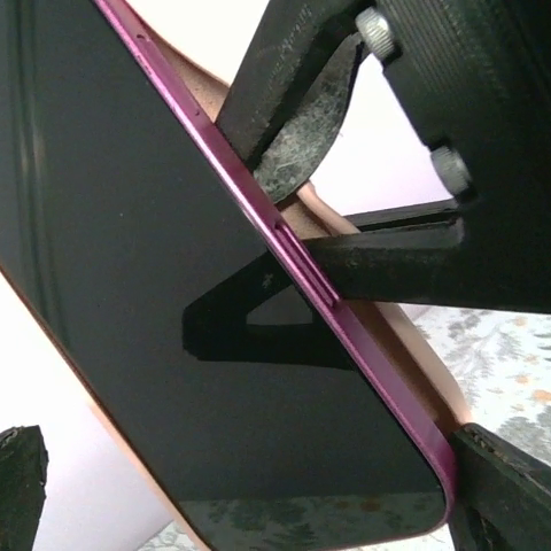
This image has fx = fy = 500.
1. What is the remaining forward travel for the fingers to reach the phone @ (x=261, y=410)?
The phone @ (x=261, y=410) is 5 millimeters ahead.
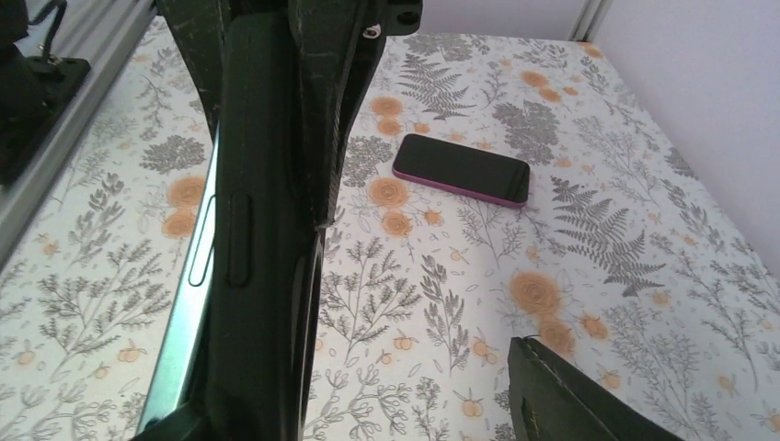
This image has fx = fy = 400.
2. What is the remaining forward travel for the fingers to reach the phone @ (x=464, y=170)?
The phone @ (x=464, y=170) is 344 millimeters ahead.
